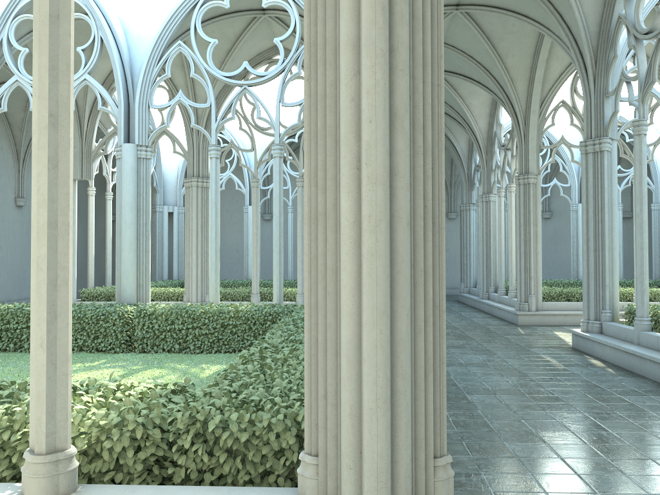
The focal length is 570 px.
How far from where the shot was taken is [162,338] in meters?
10.4

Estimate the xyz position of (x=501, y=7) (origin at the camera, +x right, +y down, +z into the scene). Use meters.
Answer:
(3.80, -5.33, 12.69)

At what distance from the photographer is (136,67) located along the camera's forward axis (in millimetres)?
11830

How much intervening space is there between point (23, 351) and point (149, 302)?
2.38 meters

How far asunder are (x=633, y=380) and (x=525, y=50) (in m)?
9.46

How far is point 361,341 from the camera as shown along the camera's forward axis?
2.64 m

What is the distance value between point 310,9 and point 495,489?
12.1ft

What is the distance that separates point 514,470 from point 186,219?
1294 centimetres

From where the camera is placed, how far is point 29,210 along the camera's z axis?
71.7 ft

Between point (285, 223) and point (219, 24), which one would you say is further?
point (285, 223)

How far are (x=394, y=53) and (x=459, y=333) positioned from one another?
1170 cm

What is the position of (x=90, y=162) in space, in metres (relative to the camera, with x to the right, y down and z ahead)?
(-6.85, -2.42, 16.35)

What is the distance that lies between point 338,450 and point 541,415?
4529 millimetres

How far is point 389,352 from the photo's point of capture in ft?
8.47

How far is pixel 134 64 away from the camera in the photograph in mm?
11858

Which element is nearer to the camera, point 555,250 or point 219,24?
point 219,24

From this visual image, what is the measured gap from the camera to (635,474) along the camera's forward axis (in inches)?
184

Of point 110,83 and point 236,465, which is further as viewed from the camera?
point 110,83

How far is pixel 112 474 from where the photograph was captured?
3223 mm

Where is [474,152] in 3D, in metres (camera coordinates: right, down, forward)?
(5.82, -3.82, 22.98)

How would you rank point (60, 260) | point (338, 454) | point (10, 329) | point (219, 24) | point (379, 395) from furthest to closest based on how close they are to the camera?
point (219, 24), point (10, 329), point (60, 260), point (338, 454), point (379, 395)

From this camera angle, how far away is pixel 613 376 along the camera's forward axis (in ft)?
28.3

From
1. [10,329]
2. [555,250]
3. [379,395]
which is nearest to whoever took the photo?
[379,395]
